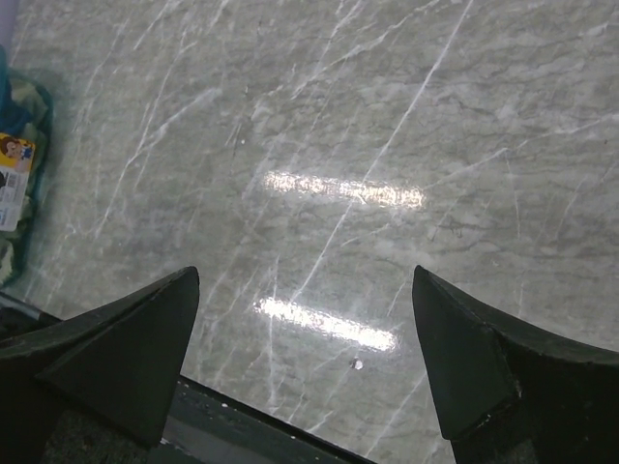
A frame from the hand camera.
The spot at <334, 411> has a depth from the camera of 12.9 in.
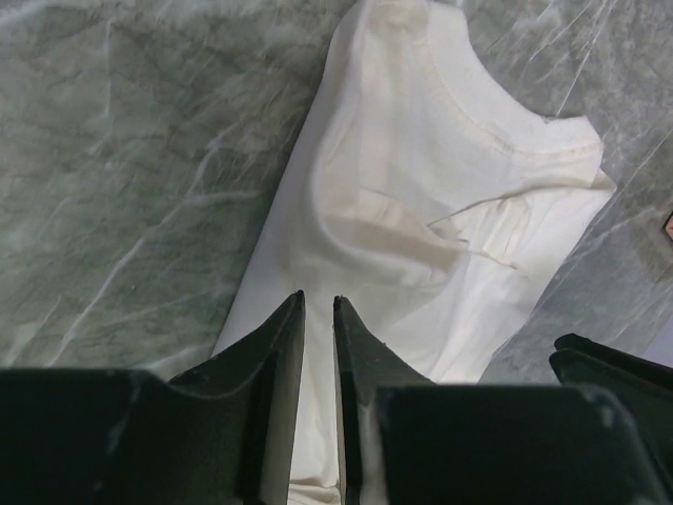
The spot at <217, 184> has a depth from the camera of 6.3 in.
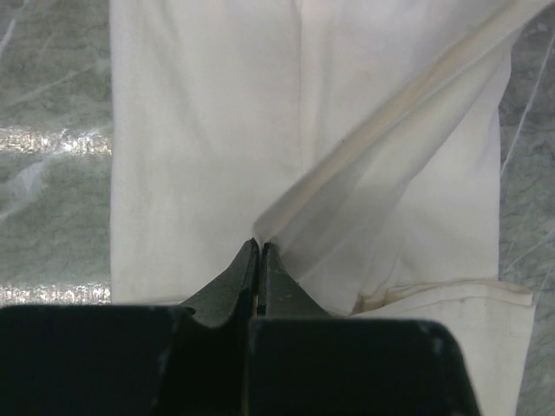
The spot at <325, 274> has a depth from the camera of 8.1 in.
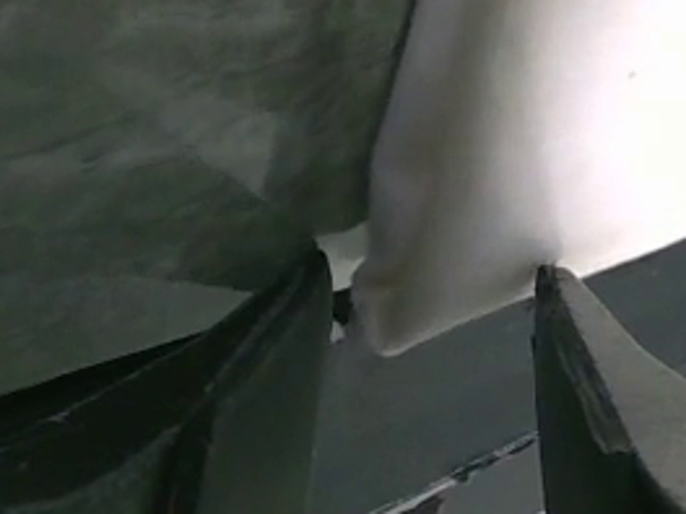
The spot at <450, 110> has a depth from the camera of 5.0 in.
